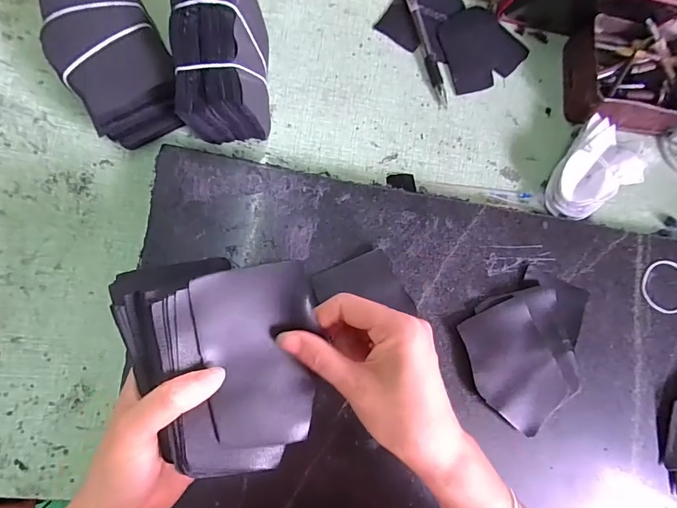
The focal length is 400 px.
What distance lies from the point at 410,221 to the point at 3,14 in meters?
0.39

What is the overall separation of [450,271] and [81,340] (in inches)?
12.55

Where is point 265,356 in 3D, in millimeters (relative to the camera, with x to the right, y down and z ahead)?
(-46, 66, 254)

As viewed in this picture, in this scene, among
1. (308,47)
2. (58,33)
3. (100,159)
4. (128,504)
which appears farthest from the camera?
(308,47)

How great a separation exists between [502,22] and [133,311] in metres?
0.47

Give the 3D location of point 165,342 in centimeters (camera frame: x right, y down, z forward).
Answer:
(-9.9, 5.1, 22.7)

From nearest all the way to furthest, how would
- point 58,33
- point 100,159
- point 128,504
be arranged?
point 128,504, point 58,33, point 100,159

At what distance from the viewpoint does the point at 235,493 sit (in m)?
0.30

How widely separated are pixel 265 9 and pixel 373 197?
21.1cm

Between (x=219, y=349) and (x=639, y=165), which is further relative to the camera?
(x=639, y=165)

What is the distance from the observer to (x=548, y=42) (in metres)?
0.47

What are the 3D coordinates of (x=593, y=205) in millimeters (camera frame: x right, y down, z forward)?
(252, -47, 406)

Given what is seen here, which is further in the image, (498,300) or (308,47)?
(308,47)

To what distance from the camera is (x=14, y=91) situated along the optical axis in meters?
0.35

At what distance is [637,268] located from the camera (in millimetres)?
414

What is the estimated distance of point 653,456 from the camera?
15.18 inches

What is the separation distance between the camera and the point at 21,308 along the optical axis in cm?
31.8

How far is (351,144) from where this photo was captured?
15.69 inches

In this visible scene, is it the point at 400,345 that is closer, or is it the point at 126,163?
the point at 400,345

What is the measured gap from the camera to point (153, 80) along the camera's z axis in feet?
1.04

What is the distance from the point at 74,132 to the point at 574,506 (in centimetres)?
55.4

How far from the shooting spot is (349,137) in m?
0.40

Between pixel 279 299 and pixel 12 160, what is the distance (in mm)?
263
